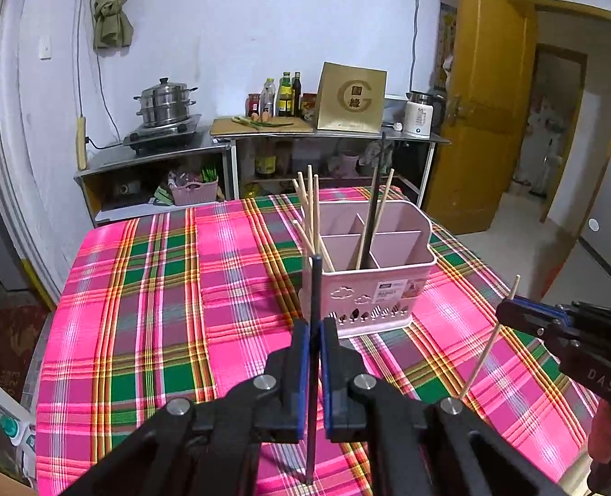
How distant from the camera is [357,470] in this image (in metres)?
0.20

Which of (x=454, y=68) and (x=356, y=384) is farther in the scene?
(x=454, y=68)

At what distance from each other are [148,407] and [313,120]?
1352 mm

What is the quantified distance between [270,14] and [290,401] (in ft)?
5.50

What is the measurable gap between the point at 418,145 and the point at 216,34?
51.61 inches

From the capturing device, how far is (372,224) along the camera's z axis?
300 mm

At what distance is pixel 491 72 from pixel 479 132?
0.42m

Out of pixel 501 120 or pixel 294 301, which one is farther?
pixel 501 120

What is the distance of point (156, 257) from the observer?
44.8 centimetres

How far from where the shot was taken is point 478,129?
1373mm

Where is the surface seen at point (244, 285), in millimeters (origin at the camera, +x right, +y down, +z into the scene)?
(-91, 56, 407)

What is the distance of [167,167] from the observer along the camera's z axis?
46.68 inches

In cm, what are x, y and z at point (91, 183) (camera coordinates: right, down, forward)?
(-99.5, -30.6, 99.5)

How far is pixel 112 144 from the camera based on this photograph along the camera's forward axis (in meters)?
1.15

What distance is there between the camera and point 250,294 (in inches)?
15.52

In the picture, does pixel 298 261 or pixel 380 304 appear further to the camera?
pixel 298 261

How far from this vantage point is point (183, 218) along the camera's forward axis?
21.83 inches

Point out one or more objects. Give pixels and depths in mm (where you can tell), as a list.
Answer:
- steamer pot (166, 102): 1006 mm
- stove (162, 137): 988 mm
- pink holder (369, 269)
- black chopstick (314, 296)
- kettle (418, 119): 1200 mm
- plaid-clothed table (143, 296): 371 mm
